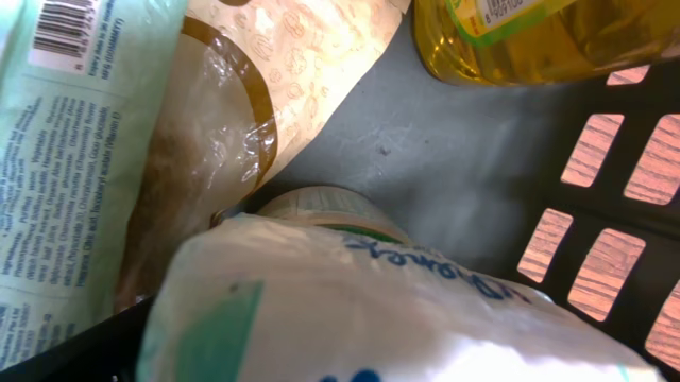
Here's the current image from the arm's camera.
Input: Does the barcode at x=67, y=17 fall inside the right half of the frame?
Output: no
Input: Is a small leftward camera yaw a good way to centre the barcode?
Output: yes
